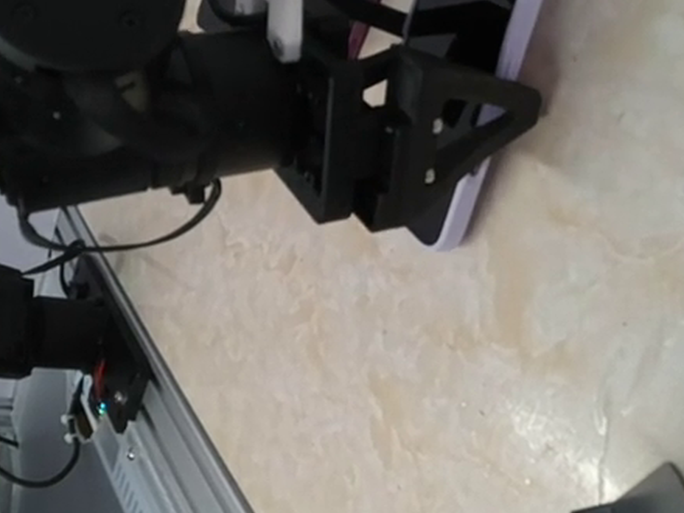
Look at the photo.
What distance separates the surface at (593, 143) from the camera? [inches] Roughly 12.2 in
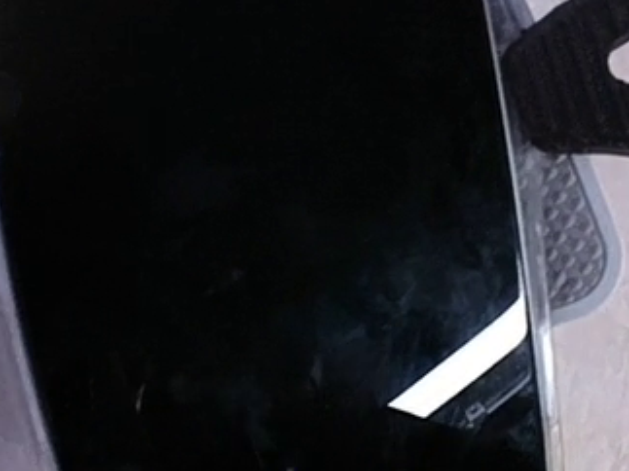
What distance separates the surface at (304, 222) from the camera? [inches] Roughly 3.5 in
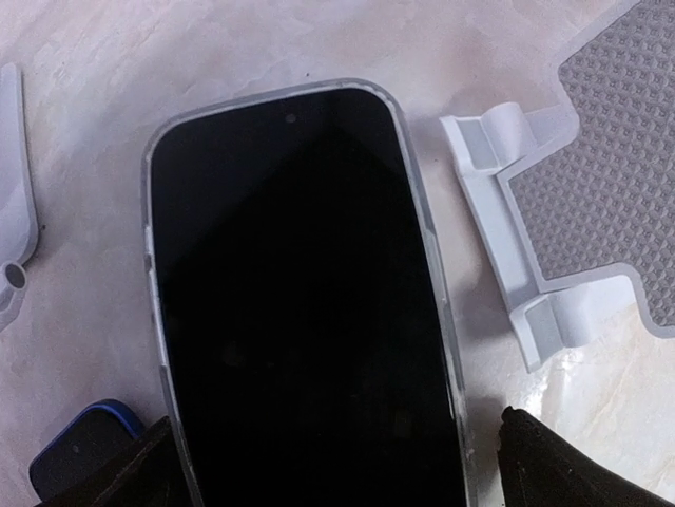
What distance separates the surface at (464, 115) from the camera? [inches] Roughly 4.2 in
